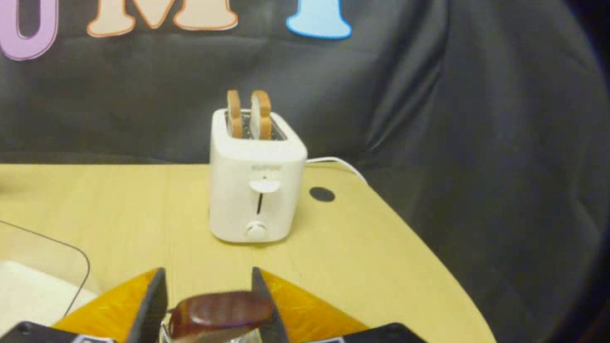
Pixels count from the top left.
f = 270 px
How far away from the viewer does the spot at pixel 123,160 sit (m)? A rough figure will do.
Close to 0.58 meters.
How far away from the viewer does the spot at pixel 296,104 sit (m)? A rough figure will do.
Close to 0.64 meters.
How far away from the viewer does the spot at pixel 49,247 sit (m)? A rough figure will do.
Close to 0.23 meters.
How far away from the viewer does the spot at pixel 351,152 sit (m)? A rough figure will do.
Close to 0.75 meters.
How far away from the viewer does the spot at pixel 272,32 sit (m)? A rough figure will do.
Close to 0.56 meters.
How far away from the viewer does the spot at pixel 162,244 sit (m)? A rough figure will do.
Close to 0.32 meters.
